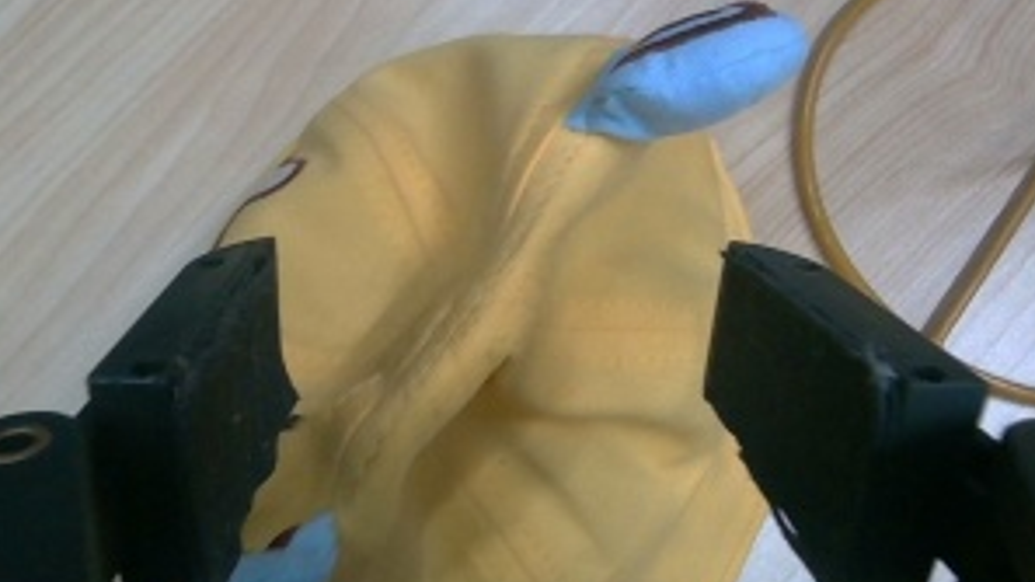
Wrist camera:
Prompt: quick one: in the image, would the pale blue ear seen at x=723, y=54 go down or up to get to the yellow hat? Return JSON.
Response: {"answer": "down"}

Prompt: Is the width of the pale blue ear larger than 4 cm? Return JSON.
Response: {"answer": false}

Prompt: Look at the yellow hat: is the pale blue ear to its left or its right in the photo? Return JSON.
Response: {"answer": "right"}

